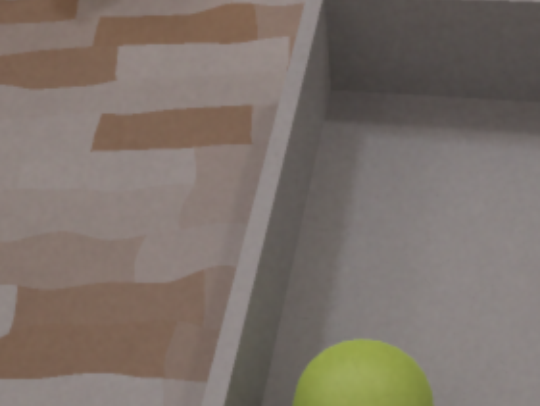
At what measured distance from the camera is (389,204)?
1.856 ft

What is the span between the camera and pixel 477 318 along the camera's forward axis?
0.514m

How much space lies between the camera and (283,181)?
0.501 meters

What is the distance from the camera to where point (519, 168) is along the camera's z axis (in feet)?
1.881

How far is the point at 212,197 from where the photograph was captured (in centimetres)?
58.6

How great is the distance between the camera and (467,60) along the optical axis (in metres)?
0.590
